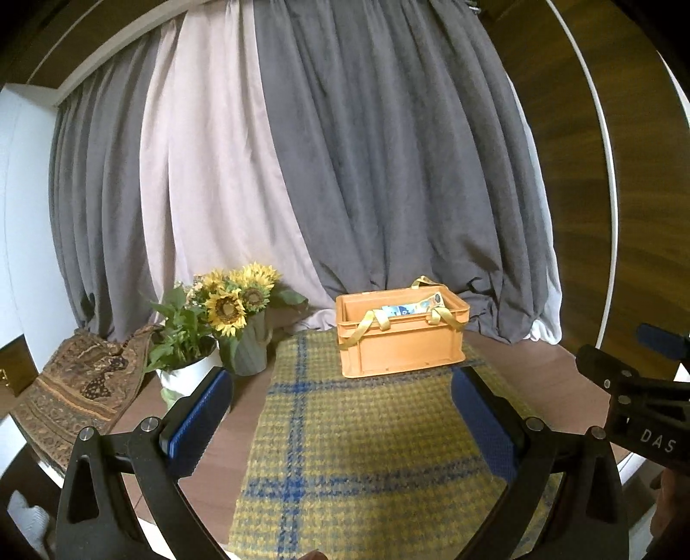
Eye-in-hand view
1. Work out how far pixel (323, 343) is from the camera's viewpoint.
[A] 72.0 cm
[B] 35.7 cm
A
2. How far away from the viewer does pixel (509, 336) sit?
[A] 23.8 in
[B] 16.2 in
A
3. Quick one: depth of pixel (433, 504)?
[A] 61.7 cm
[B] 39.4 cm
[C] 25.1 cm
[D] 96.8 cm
C
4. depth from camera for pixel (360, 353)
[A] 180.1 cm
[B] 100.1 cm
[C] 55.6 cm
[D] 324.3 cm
C
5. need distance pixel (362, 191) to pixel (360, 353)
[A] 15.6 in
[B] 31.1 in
A
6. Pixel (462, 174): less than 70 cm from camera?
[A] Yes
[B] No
A
